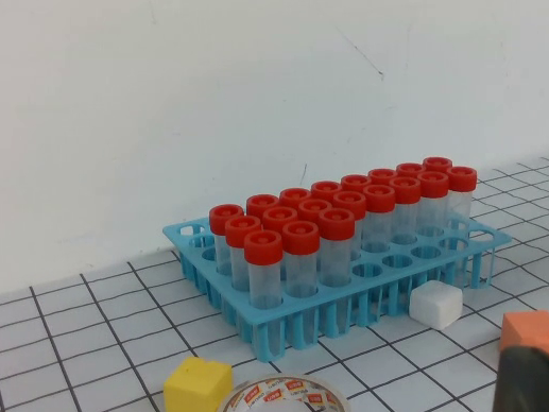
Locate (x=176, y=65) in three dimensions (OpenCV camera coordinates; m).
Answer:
(-0.101, -0.145, 0.681)

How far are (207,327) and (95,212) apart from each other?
19.2 cm

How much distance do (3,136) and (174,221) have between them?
199mm

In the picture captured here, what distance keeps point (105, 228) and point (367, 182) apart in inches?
11.22

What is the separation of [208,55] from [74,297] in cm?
28.5

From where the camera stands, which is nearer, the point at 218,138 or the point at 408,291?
the point at 408,291

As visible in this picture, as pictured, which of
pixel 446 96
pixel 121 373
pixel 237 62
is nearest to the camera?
pixel 121 373

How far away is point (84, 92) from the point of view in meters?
0.643

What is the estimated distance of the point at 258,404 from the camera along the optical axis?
47.7 cm

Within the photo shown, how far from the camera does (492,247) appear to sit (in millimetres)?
616

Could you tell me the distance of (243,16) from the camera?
0.701m

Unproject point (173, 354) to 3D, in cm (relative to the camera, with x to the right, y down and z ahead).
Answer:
(-8.5, 12.5, 54.7)

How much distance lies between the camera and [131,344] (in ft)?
1.847

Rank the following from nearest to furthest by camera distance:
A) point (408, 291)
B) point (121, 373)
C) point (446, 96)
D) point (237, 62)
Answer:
1. point (121, 373)
2. point (408, 291)
3. point (237, 62)
4. point (446, 96)

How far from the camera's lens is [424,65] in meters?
0.853

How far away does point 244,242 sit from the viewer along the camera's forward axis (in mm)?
488

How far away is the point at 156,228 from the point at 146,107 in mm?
136

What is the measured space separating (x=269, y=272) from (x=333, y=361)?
0.325ft

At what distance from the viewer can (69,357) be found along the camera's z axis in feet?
1.800

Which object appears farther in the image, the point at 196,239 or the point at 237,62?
the point at 237,62

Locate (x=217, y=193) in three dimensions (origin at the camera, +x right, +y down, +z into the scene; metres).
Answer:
(-0.067, -0.014, 0.754)

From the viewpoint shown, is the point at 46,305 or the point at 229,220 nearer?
the point at 229,220

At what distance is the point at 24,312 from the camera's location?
622 millimetres
